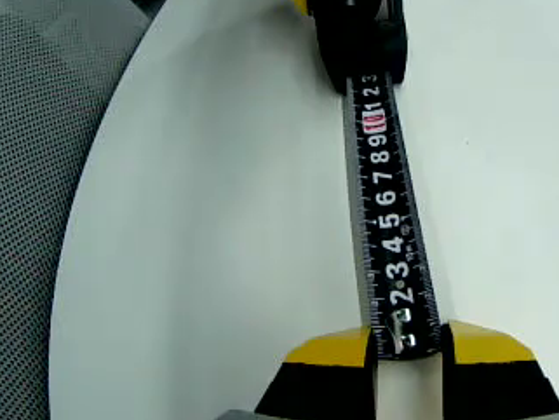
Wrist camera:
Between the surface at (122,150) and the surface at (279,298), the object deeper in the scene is the surface at (122,150).
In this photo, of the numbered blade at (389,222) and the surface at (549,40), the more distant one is the surface at (549,40).
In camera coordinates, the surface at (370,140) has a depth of 15.5 cm.
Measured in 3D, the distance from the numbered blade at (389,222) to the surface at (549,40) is 15.7 cm.
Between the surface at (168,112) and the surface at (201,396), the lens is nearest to the surface at (201,396).
